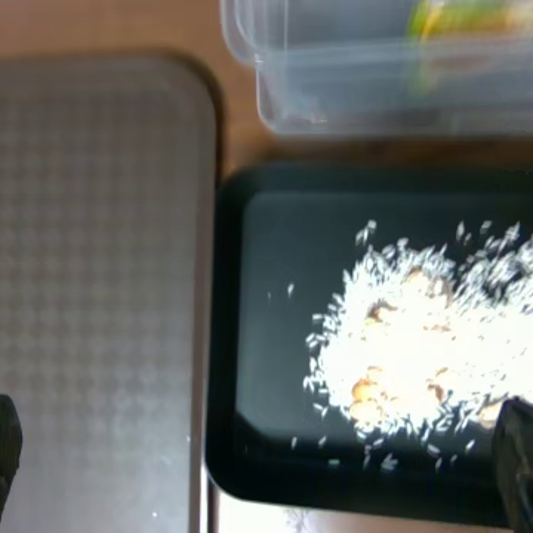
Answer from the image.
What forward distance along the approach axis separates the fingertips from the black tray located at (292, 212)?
21.6 cm.
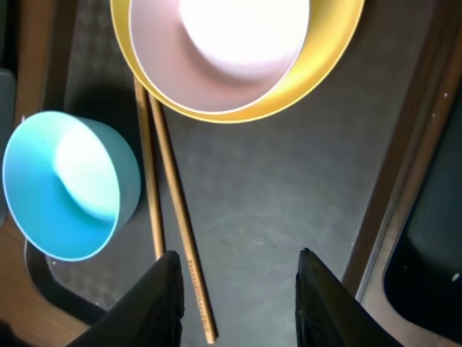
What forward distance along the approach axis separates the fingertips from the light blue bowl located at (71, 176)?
23.4 cm.
